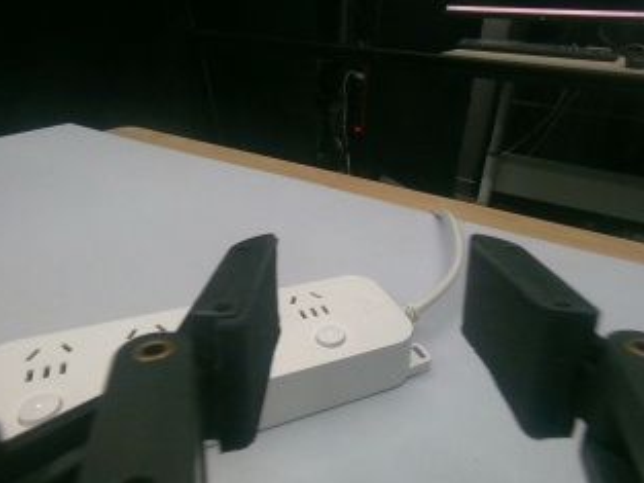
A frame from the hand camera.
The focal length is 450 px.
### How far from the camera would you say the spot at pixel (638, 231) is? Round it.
About 5 feet.

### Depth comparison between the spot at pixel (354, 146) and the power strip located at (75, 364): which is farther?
It would be the spot at pixel (354, 146).

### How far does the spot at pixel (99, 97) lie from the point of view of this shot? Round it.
Roughly 4 feet from the viewpoint.

